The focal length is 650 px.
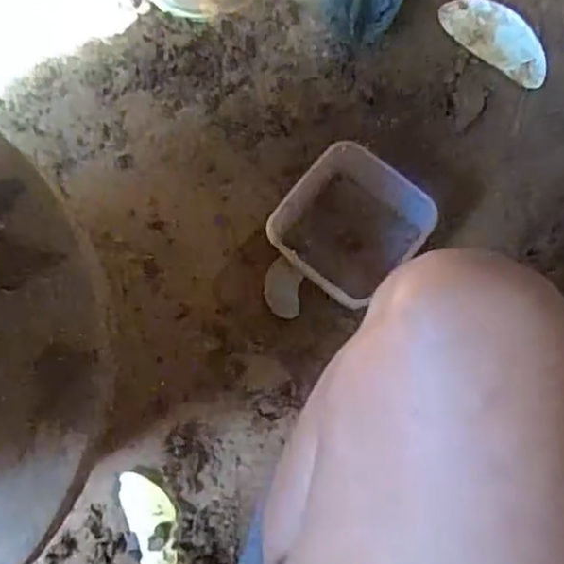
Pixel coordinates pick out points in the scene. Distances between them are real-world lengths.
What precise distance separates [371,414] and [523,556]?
0.10 meters

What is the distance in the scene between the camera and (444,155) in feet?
2.36

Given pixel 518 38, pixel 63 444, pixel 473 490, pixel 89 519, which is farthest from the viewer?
pixel 518 38

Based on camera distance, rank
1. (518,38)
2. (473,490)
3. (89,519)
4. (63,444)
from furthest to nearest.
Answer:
(518,38) → (89,519) → (63,444) → (473,490)

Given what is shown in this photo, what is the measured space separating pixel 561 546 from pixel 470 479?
54 millimetres

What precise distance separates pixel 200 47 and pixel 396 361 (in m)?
0.53

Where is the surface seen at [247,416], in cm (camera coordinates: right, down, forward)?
(-3.6, 14.3, 69.4)

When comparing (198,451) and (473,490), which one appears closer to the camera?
(473,490)

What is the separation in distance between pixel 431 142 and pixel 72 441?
1.625ft

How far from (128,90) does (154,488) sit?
436mm

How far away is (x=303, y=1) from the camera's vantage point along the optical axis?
756 mm

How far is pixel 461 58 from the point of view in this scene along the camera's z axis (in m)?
0.74

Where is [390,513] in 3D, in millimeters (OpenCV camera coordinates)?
(55, 117, 328)

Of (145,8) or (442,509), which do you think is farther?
(145,8)

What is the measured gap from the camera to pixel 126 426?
26.88 inches

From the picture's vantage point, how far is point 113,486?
0.68m

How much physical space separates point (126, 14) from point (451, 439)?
62.4 centimetres

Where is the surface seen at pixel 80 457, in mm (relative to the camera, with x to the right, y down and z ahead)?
(-132, 115, 427)

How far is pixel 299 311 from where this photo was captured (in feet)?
2.31

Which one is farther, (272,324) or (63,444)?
(272,324)

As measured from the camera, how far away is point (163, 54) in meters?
0.74

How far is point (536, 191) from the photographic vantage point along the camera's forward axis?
27.84 inches

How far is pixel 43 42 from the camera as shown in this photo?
739 mm
